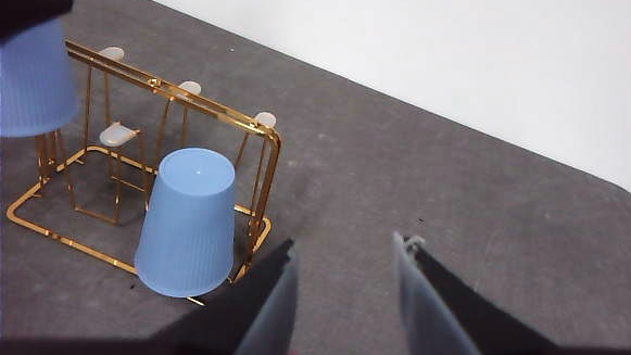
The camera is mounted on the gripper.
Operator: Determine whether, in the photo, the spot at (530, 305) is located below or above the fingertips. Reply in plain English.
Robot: The spot at (530, 305) appears below the fingertips in the photo.
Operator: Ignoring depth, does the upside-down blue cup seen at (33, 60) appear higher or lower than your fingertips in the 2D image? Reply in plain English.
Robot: In the 2D image, the upside-down blue cup seen at (33, 60) appears higher than the fingertips.
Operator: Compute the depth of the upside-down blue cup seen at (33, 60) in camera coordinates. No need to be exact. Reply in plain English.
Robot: The upside-down blue cup seen at (33, 60) lies at roughly 254 mm from the camera.
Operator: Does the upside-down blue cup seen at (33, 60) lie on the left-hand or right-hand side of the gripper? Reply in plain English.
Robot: The upside-down blue cup seen at (33, 60) is positioned to the gripper's left.
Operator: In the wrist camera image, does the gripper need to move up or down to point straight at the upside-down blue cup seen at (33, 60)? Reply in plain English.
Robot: In this camera frame, the fingers aim at the upside-down blue cup seen at (33, 60) once they move up.
